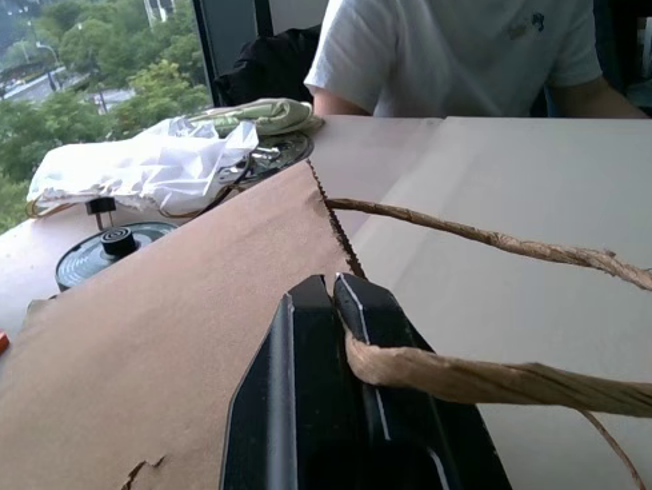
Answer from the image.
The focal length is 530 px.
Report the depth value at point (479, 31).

Roughly 837 millimeters.

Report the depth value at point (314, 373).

Roughly 64 millimeters.

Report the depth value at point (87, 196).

Roughly 557 millimeters.

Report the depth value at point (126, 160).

Roughly 576 millimeters.

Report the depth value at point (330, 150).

Roughly 679 millimeters.

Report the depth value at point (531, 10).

Roughly 844 millimeters.

